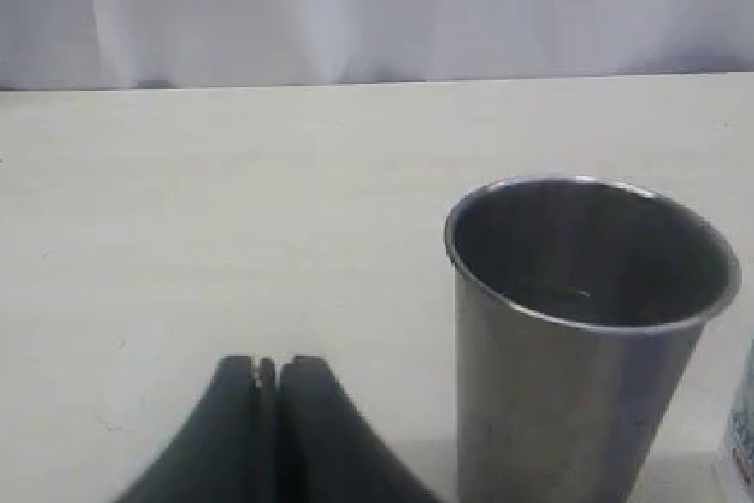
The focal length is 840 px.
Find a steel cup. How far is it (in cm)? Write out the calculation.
Position in the image: (583, 356)
Endpoints: (456, 304), (663, 412)
Size in the image = √((663 − 456)² + (412 − 304)²) = 233 px
Real size ≈ 7.3 cm
Depth = focal length × real size / size in the image = 840 × 7.3 / 233 = 26.3 cm
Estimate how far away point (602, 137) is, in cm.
58.5
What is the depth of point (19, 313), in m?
0.44
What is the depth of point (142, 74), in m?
0.67
